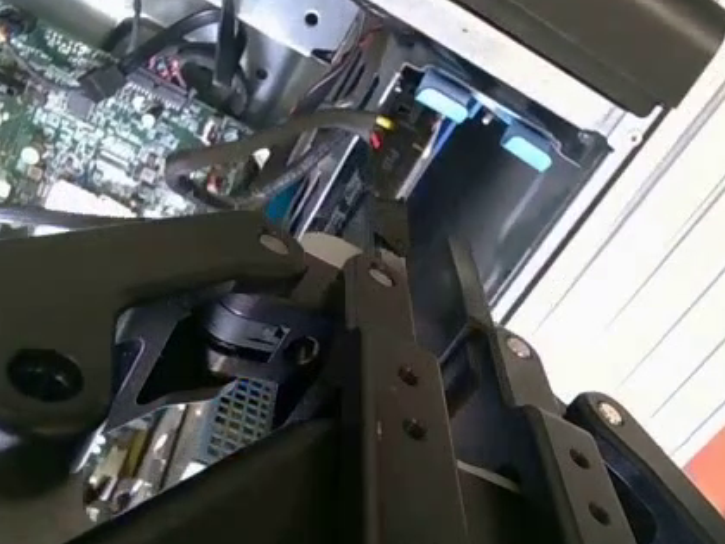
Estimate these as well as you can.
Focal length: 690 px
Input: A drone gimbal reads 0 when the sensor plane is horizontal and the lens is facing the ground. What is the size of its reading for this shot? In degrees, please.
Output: 29
